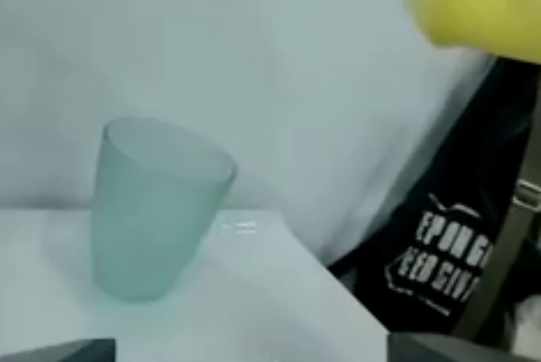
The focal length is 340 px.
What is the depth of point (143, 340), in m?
0.189
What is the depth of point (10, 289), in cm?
17.4
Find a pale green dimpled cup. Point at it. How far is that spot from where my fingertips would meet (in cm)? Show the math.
Where the fingertips would meet: at (273, 325), depth: about 11.0 cm
Pale green dimpled cup: at (162, 185), depth: about 17.2 cm
Ahead = object depth - fingertip depth = 17.2 - 11.0 = 6.2 cm
Right of the fingertips: about -5.2 cm
Down from the fingertips: about -4.3 cm
Straight-line distance = sqrt(ahead^2 + right^2 + down^2) = sqrt(6.2^2 + (-5.2)^2 + (-4.3)^2) = 9.2 cm
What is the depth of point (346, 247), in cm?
50.1
